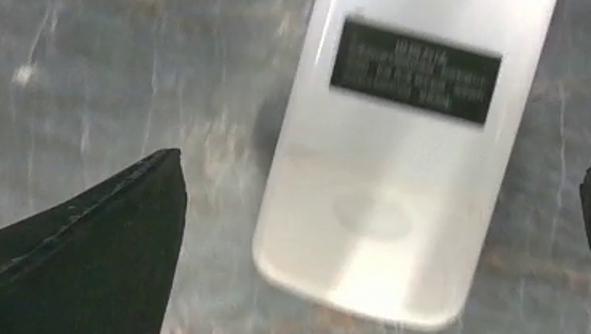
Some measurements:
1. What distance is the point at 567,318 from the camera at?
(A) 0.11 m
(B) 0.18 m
B
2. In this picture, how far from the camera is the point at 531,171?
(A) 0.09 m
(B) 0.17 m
B
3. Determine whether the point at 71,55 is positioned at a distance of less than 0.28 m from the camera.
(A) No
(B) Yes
B
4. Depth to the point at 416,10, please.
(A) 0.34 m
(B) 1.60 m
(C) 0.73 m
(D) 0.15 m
D
